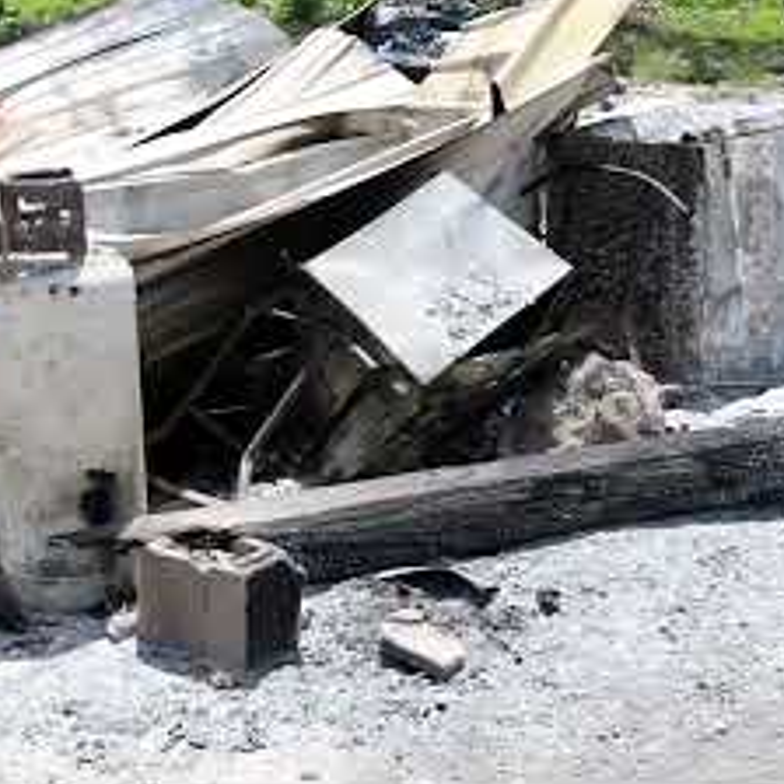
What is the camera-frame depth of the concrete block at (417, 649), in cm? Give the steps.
Edge pixels: (379, 625), (466, 663)
Physical size parallel to the image plane ≈ 30.0 cm
Size in the image = √((466 - 379)² + (663 - 625)²) = 95 px
Focal length ≈ 1640 px
Distance from the camera = focal length × physical size / size in the image = 1640 × 30.0 / 95 = 517.9 cm
